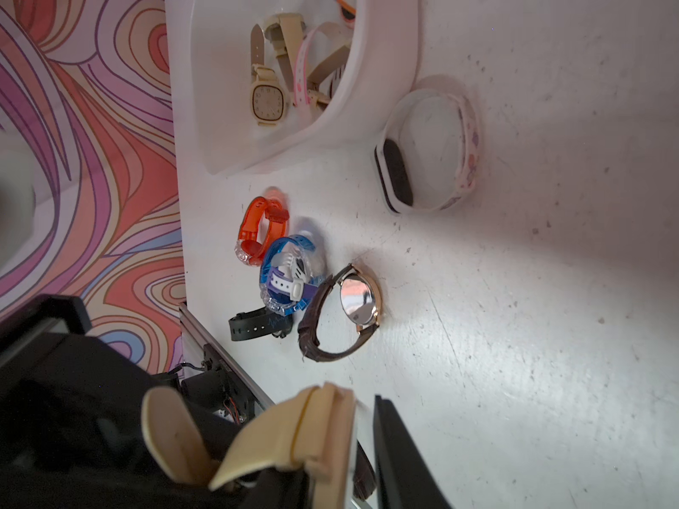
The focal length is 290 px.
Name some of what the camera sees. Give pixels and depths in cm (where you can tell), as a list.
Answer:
- orange watch (259, 231)
- pink-and-white strap (301, 81): 18.9 cm
- square-faced cream watch (268, 99): 27.9 cm
- brown leather watch (340, 317): 26.4 cm
- table (570, 309): 13.4 cm
- blue watch (288, 277): 25.5 cm

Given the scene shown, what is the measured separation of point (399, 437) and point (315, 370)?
241mm

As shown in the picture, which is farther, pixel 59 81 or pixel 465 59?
pixel 59 81

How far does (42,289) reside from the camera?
22.07 inches

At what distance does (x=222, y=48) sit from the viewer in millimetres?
310

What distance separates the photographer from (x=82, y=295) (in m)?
0.60

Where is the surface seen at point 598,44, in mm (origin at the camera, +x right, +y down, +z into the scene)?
(111, -83, 118)

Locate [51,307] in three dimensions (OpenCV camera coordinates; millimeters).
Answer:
(-113, 20, 115)

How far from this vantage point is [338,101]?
0.482ft

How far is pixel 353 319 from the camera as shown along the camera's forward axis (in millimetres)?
237

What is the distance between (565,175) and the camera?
0.428ft

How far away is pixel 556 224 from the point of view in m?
0.14

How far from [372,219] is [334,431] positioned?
0.17 m

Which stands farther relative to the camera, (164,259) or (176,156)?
(164,259)

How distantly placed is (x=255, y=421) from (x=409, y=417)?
166mm

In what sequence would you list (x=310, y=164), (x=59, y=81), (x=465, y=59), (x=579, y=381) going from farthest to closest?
(x=59, y=81), (x=310, y=164), (x=465, y=59), (x=579, y=381)

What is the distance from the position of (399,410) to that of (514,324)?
113 millimetres

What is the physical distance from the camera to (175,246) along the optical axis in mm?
687
